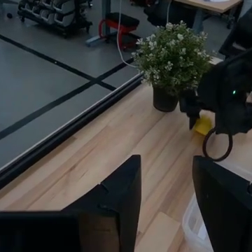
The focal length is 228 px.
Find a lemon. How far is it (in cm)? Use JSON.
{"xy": [202, 125], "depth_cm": 55.5}
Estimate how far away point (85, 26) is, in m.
3.31
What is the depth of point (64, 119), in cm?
185.5
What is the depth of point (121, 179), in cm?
7.8
